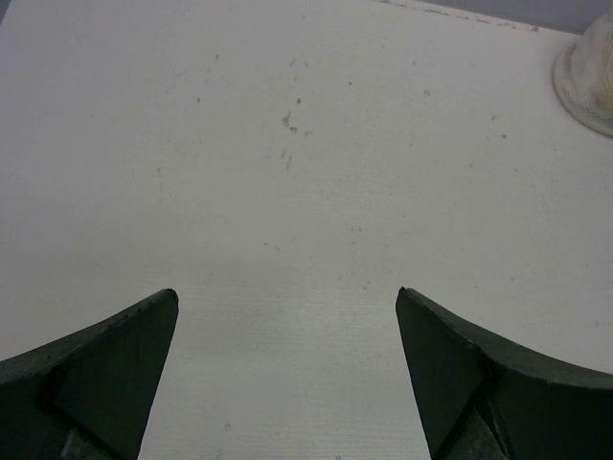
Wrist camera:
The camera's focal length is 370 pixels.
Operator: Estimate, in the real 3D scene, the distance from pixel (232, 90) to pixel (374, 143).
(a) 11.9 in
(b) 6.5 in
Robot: (b)
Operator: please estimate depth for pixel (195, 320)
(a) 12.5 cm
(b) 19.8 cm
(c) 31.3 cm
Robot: (c)
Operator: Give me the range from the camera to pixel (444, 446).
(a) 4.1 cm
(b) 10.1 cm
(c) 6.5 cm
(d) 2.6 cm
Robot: (b)
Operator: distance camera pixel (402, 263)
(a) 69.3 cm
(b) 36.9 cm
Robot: (b)
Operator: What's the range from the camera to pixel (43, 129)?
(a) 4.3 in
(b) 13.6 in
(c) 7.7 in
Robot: (b)
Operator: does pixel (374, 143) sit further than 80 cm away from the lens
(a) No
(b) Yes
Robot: (a)
